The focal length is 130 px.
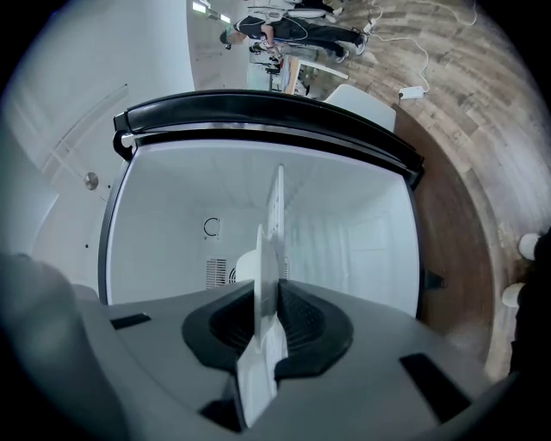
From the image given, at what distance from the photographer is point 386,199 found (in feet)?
0.65

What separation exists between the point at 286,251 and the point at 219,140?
27.5 cm

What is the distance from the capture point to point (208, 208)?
1.017ft

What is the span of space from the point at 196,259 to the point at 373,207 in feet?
1.35

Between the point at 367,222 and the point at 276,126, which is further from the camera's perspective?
the point at 367,222

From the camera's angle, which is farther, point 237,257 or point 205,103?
point 237,257

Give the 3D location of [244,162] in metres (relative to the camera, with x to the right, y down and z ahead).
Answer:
(-0.038, -0.071, 0.158)

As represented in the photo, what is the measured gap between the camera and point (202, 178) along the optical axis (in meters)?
0.19

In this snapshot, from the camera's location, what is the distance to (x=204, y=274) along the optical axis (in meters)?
0.28

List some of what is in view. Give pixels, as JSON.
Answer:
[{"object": "plate", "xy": [269, 276]}]

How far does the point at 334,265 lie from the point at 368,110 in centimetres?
34.6

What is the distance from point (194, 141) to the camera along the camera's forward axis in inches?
4.97

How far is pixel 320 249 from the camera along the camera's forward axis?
0.33 m

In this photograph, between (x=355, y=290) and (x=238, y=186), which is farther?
(x=355, y=290)

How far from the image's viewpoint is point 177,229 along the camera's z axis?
213 mm

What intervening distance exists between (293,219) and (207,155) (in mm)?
255

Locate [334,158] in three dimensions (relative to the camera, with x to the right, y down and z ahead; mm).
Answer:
(78, -76, 151)

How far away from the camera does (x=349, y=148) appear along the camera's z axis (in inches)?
5.97
